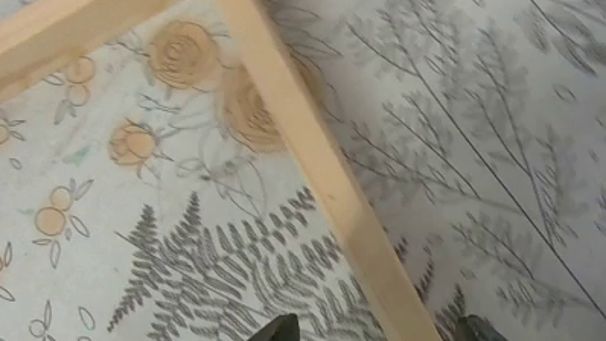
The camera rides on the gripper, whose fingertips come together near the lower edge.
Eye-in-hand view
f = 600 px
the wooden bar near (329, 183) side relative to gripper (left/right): left
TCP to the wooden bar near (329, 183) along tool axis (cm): 4.9
